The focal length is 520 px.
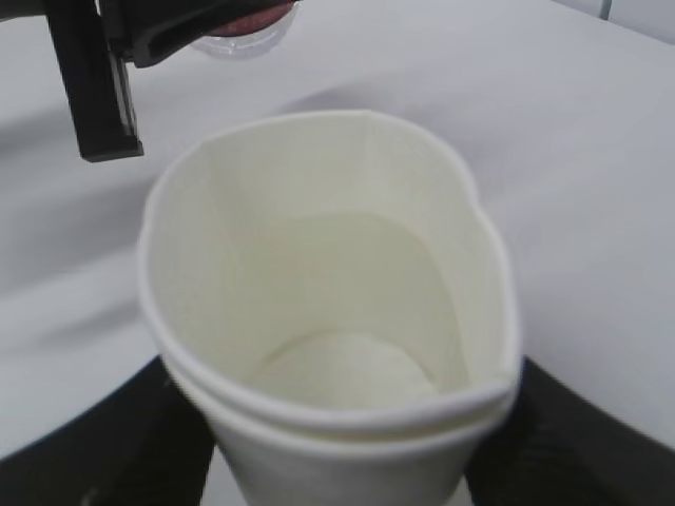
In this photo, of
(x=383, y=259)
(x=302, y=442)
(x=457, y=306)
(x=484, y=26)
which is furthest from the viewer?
(x=484, y=26)

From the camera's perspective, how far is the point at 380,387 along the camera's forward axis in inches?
6.18

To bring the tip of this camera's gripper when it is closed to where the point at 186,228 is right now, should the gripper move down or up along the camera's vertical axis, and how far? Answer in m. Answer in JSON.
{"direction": "up", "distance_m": 0.027}

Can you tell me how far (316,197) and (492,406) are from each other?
0.07 m

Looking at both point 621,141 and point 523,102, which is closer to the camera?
point 621,141

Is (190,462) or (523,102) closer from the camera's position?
(190,462)

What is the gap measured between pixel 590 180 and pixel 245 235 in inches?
7.86

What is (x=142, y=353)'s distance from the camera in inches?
8.53

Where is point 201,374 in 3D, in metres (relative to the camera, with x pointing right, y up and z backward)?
(-0.022, -0.023, -0.083)

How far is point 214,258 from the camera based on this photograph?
12.4 centimetres

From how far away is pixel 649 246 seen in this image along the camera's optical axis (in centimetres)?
22.5

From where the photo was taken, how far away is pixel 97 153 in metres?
0.18

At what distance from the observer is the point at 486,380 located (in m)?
0.09

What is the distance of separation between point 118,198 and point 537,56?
0.29 metres

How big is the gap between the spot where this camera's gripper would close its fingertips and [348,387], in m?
0.04

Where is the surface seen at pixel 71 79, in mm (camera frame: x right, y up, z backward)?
(-87, 50, -169)

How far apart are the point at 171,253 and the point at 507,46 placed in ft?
1.14

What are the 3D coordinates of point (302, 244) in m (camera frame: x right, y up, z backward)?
(-0.010, -0.003, -0.142)

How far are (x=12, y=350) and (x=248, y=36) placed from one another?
174mm

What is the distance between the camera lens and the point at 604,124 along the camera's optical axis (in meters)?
0.29

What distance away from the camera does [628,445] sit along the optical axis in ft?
0.22

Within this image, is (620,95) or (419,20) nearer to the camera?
(620,95)

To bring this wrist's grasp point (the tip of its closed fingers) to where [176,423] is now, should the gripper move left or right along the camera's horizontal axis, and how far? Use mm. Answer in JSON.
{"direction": "left", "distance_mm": 26}

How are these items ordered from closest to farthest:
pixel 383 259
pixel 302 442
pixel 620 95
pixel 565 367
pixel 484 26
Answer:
pixel 302 442, pixel 383 259, pixel 565 367, pixel 620 95, pixel 484 26

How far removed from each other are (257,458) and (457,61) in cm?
34.8

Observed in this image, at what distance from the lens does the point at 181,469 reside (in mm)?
88

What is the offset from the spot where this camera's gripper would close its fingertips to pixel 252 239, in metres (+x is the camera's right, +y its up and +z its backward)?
(-0.022, 0.024, -0.013)
